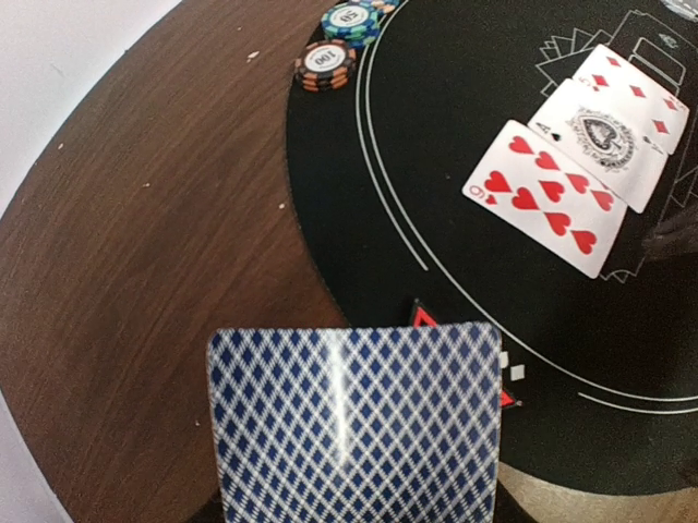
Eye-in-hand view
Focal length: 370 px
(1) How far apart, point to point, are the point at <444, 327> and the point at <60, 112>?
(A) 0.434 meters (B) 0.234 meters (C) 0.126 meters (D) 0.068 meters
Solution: A
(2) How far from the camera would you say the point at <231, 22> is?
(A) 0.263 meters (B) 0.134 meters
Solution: A
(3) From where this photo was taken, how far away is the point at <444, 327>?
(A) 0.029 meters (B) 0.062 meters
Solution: B
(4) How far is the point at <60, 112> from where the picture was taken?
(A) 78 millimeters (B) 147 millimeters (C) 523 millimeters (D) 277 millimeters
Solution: D
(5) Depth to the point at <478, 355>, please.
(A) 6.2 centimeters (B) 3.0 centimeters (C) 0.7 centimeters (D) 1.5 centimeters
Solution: A
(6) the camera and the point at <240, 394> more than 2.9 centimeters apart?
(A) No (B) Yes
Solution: B
